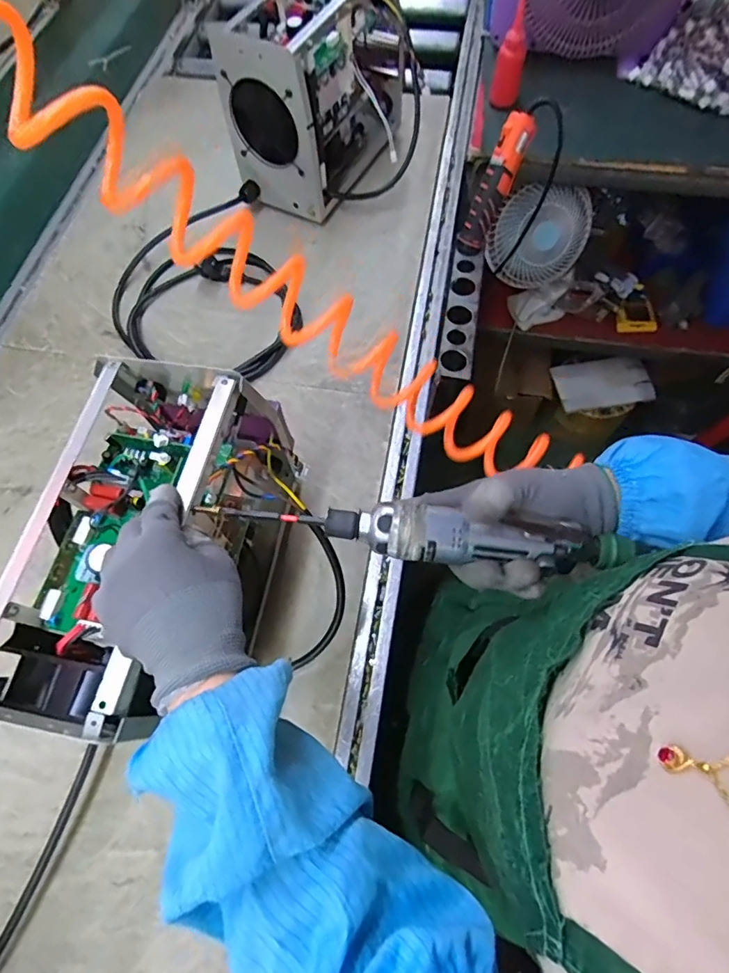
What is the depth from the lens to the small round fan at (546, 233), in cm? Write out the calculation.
Edges: (488, 236), (589, 236)
True size across the view ≈ 20.6 cm
Size in pixels = 589 − 488 = 101 px
Focal length ≈ 490 px
Depth = focal length × true size / size in pixels = 490 × 20.6 / 101 = 99.9 cm
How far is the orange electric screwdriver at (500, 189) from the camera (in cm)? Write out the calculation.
Edges: (526, 111), (466, 253)
True size across the view ≈ 24.0 cm
Size in pixels = √((526 − 466)² + (253 − 111)²) = 154 px
Depth = focal length × true size / size in pixels = 490 × 24.0 / 154 = 76.4 cm
